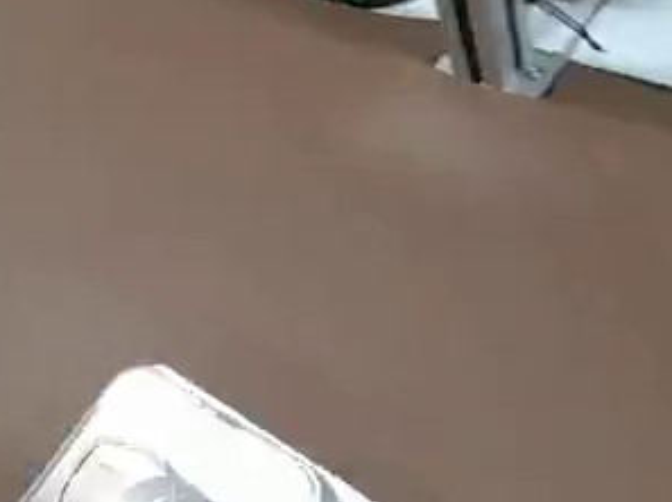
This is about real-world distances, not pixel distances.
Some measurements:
d(the point at x=342, y=358, the point at x=383, y=197) ... 10.9cm.
d(the point at x=57, y=256, the point at x=498, y=105) ... 31.2cm.
d(the point at x=177, y=243, the point at x=566, y=319) ... 25.2cm.
the point at x=57, y=256 z distance from camera ... 59.6cm.
closer: the point at x=566, y=319 or the point at x=177, y=243 ... The point at x=566, y=319.
